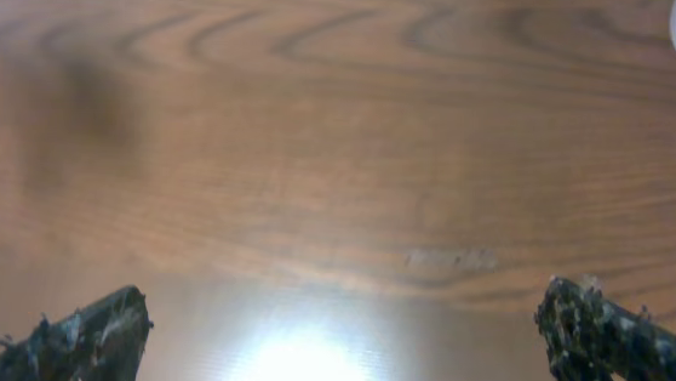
Prompt: is the camera less than 0.28 meters away from the spot at column 218, row 312
True or false?
Response: False.

Prompt: what depth is the spot at column 520, row 244 at
Measure in metres.
Response: 0.367

Prompt: Can you tell how far the spot at column 257, row 314 is from the camera, in metres?
Response: 0.407

Prompt: Distance of the spot at column 55, row 40 from the lens, in metres?
Response: 0.473

Prompt: Q: distance between the spot at column 255, row 178 and the spot at column 502, row 314, in metres?
Response: 0.275

Prompt: Measure the straight-line distance from the spot at column 257, row 314 to the spot at column 55, row 40. Measure in metres.
Response: 0.416

